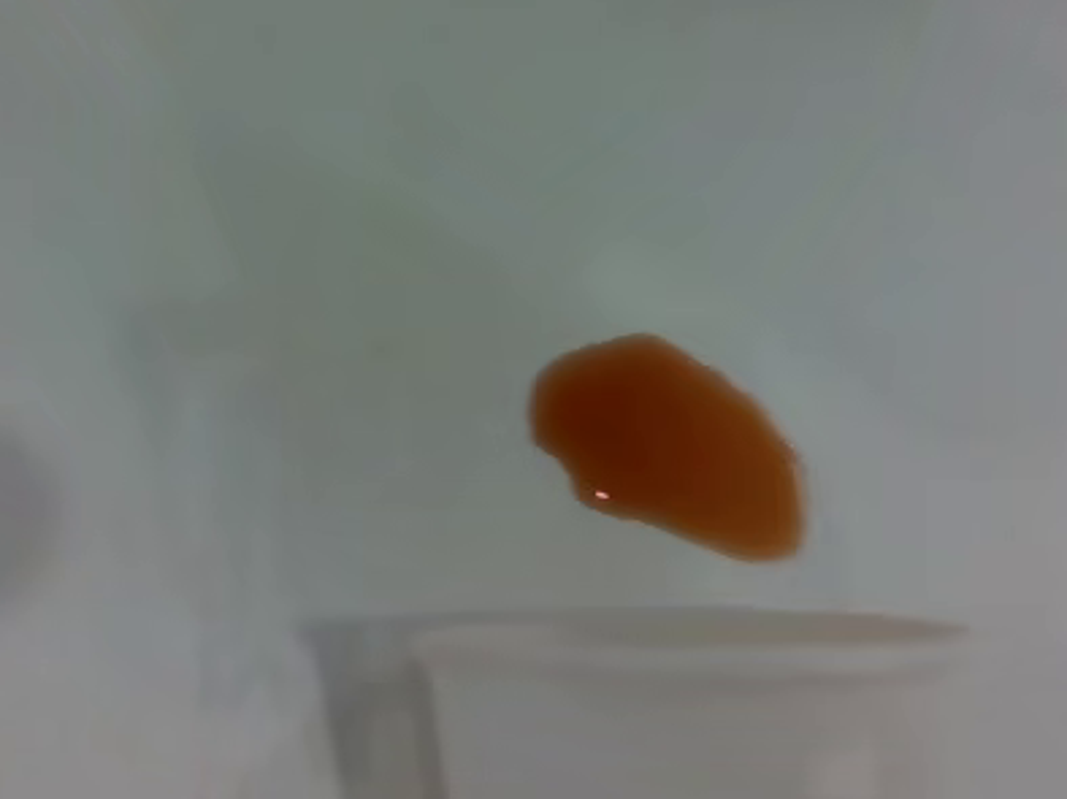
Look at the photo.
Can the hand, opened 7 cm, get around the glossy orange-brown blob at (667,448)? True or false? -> true
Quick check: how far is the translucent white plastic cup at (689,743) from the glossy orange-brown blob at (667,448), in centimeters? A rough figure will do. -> 5 cm
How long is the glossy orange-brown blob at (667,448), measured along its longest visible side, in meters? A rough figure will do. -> 0.05 m
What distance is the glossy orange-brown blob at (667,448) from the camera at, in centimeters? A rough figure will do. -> 27 cm
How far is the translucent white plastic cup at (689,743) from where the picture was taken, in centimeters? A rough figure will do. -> 26 cm
